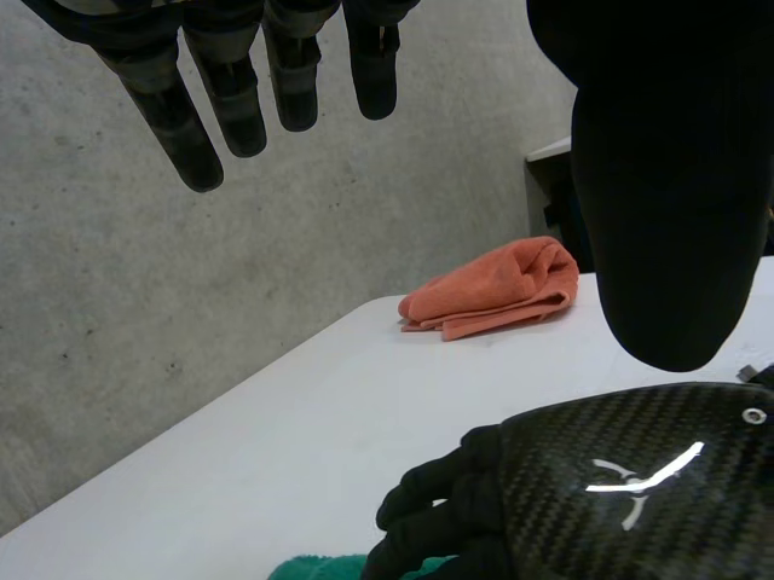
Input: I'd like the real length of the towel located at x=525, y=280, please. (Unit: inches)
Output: 10.5 in
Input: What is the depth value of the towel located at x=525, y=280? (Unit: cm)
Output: 60.9 cm
